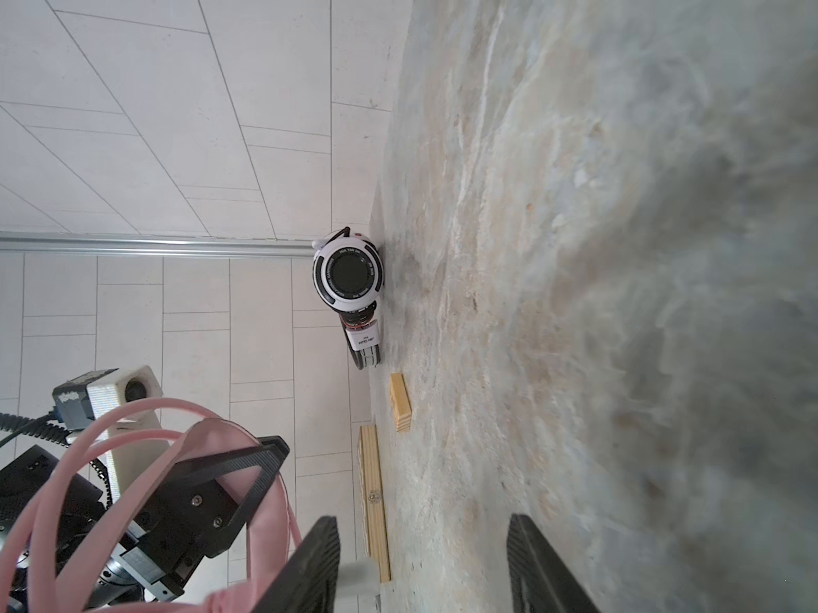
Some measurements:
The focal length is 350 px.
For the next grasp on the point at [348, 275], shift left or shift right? left
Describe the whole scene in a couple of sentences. The view is rotated, with a mottled stone-look surface filling the right side and pale tiles with a metal strip on the left. A round-faced white and black device and light wooden pieces sit along the surface, and robotic hardware with curved pink parts is at the lower left. Two dark gripper fingers poke in from the bottom edge.
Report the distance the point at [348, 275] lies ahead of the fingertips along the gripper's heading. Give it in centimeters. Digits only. 40.5
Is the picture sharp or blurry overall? Mostly sharp, evenly lit
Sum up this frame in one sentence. A sideways gripper-camera view of a marbled grey-beige surface with wooden pieces, a white and black device and another robot arm holding a curved pink object against a tiled background.
